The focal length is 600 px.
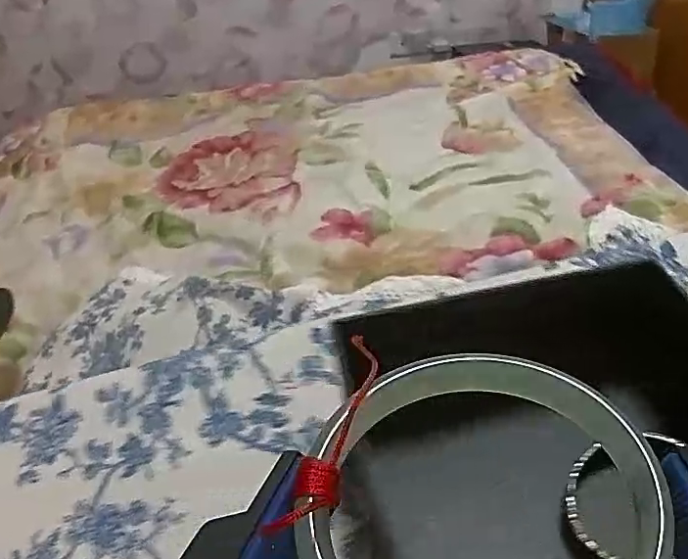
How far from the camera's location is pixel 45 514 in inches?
8.65

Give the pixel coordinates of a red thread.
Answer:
(320, 482)

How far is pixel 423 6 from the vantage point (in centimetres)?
189.6

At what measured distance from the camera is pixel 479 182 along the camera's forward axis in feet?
2.97

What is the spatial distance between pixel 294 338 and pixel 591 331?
134 millimetres

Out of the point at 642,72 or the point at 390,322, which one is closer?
the point at 390,322

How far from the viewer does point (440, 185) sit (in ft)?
3.00

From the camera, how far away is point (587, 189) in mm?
859

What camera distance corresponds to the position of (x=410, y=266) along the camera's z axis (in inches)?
29.14

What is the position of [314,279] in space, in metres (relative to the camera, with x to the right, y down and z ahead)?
(-0.036, 0.000, 0.739)

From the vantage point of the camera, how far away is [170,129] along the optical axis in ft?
3.86

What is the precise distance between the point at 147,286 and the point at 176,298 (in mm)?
70

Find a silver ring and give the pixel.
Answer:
(588, 514)

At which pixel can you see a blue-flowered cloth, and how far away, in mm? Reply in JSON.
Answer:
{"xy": [118, 421], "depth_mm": 255}

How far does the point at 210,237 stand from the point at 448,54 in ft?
4.81

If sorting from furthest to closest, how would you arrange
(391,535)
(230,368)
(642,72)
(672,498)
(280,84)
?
(642,72) > (280,84) > (230,368) > (391,535) > (672,498)

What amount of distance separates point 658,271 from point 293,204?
0.73m

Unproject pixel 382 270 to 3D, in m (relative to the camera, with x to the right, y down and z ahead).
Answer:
(0.047, -0.011, 0.743)

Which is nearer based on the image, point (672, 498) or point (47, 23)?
point (672, 498)

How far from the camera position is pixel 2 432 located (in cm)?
25.6
